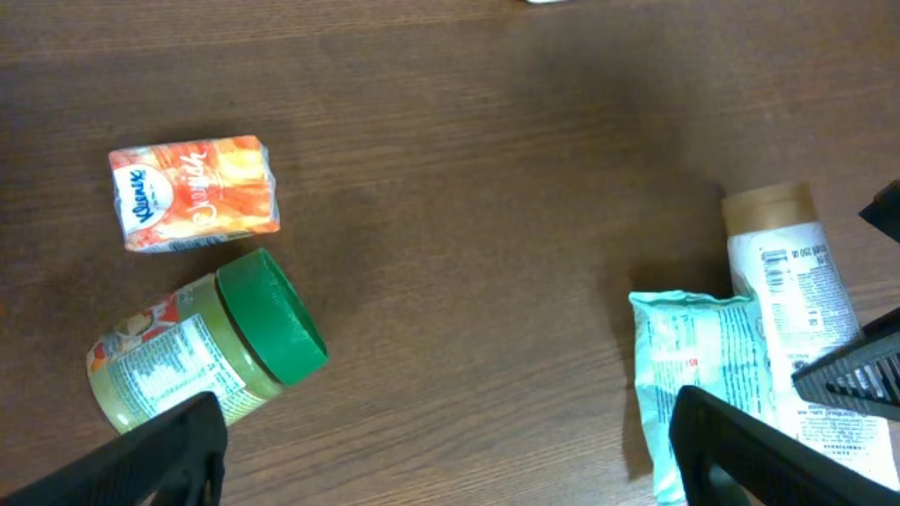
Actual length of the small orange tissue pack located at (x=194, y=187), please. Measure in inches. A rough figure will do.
3 inches
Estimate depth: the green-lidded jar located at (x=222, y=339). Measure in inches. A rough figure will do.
7 inches
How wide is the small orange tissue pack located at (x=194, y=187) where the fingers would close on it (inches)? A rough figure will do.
2 inches
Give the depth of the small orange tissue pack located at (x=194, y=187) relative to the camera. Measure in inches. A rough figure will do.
9 inches
